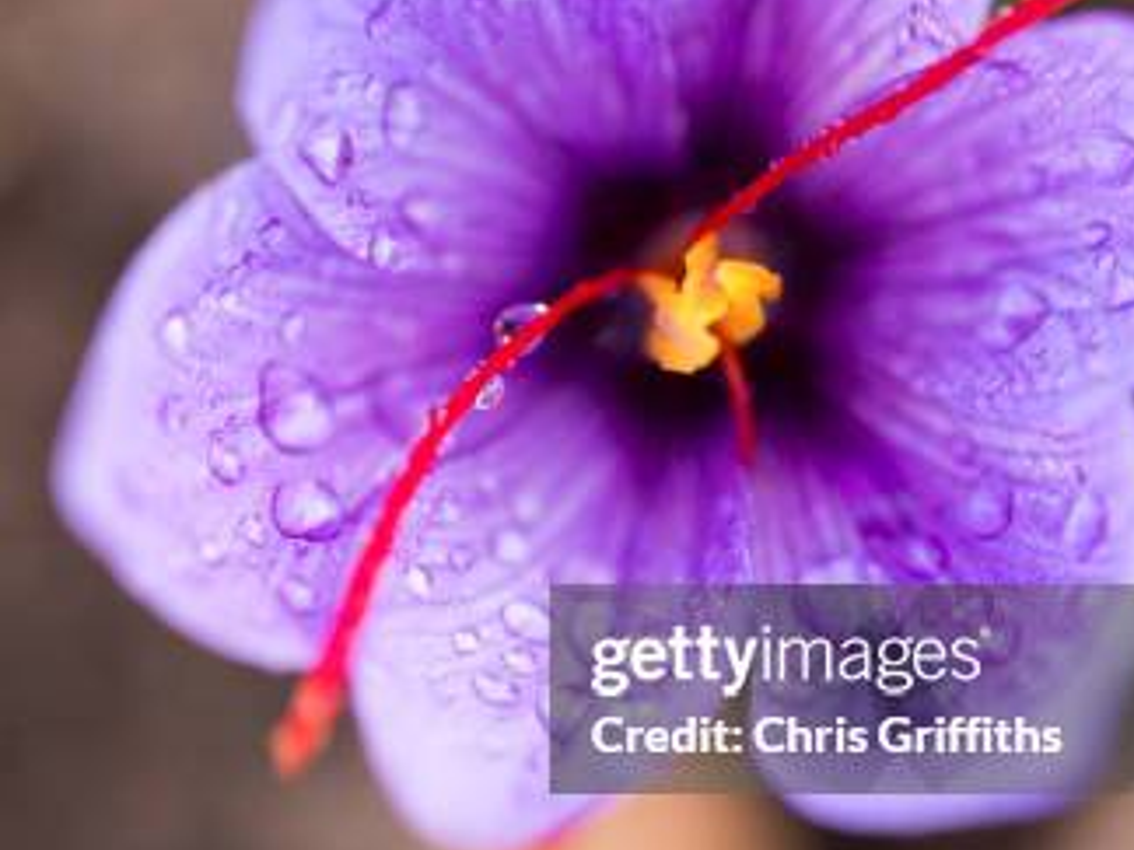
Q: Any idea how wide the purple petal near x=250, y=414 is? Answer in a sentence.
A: To grasp the purple petal near x=250, y=414, the gripper must open about 1.6 cm.
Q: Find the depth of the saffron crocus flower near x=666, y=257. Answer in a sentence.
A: The distance from the camera to the saffron crocus flower near x=666, y=257 is 14.1 cm.
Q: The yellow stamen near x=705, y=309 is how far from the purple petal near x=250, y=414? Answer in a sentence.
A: Going straight from the purple petal near x=250, y=414 to the yellow stamen near x=705, y=309 covers 1.8 cm.
